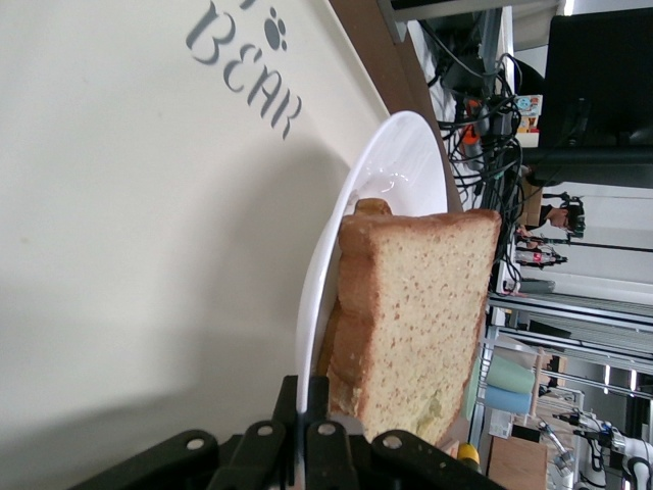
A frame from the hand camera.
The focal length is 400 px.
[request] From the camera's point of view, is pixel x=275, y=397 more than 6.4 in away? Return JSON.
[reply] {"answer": true}
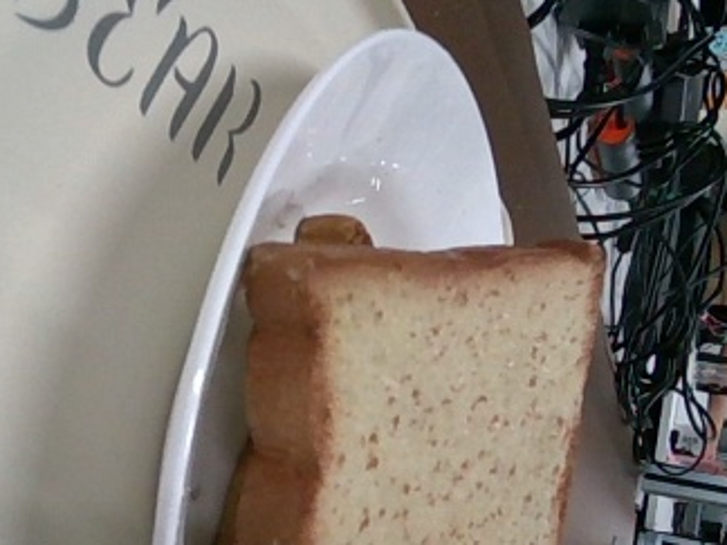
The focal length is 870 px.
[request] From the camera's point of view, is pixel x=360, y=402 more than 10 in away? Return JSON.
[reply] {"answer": false}
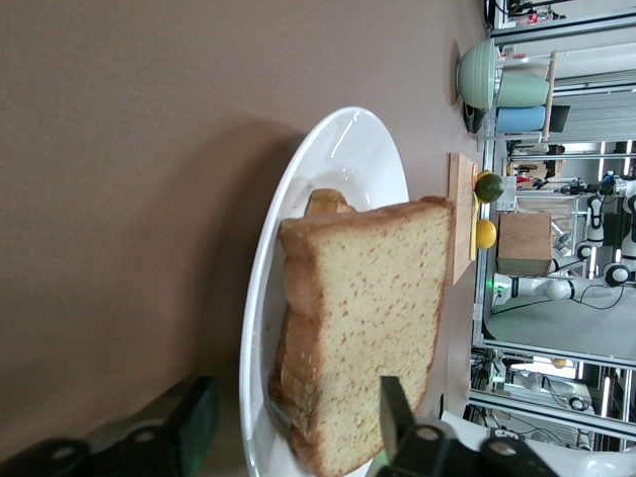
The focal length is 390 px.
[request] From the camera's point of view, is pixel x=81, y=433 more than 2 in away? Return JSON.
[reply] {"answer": true}
